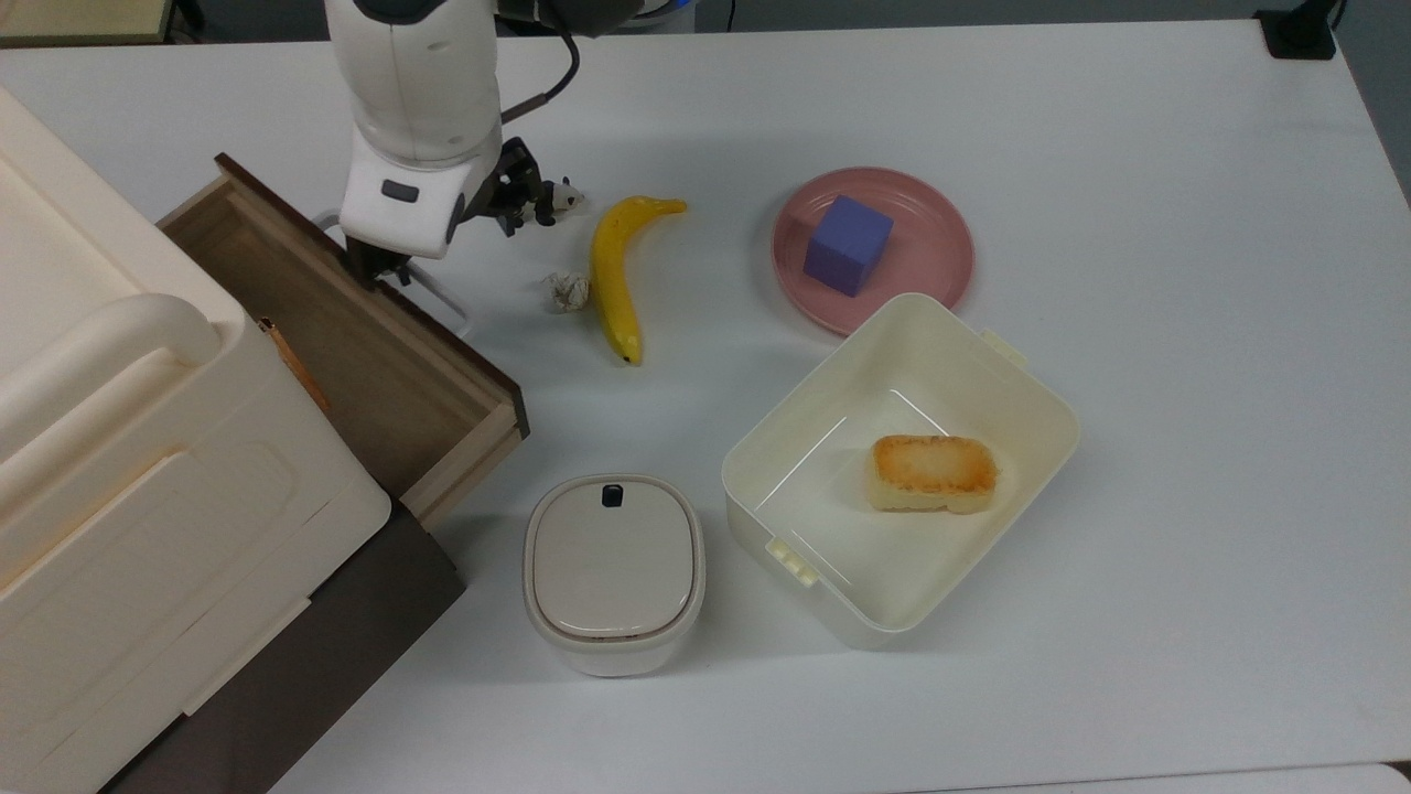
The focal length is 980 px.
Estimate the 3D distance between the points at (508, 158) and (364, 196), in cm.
15.5
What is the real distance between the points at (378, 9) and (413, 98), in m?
0.055
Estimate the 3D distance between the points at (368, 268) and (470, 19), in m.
0.279
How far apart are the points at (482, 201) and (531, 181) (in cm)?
7.6
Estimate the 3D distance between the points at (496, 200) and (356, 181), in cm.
16.8
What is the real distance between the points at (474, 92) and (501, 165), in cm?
18.2
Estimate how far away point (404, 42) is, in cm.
48.3
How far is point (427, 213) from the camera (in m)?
0.594
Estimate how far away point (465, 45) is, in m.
0.503
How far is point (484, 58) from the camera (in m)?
0.527
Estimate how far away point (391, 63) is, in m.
0.495
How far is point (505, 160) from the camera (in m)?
0.722
